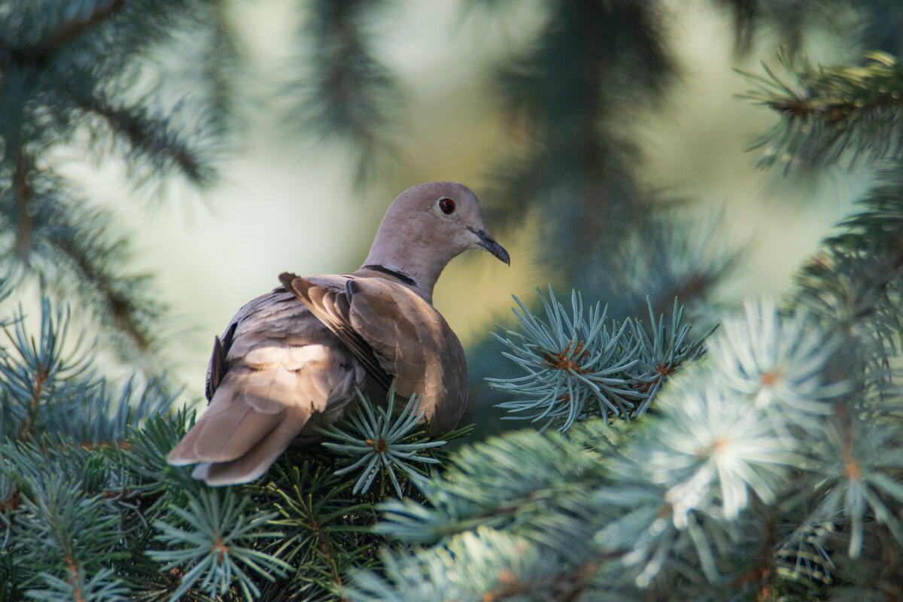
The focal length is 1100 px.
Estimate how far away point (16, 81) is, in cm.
71.6
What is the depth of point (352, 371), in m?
0.581
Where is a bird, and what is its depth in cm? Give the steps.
Position in the image: (340, 341)
Opposite edges: (170, 463), (484, 225)
Span in pixels = sqrt((484 - 170)^2 + (463 - 225)^2) = 394 px
True span: about 21.0 cm
Depth = focal length * true span / span in pixels = 1100 * 21.0 / 394 = 58.6 cm
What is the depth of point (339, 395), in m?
0.560
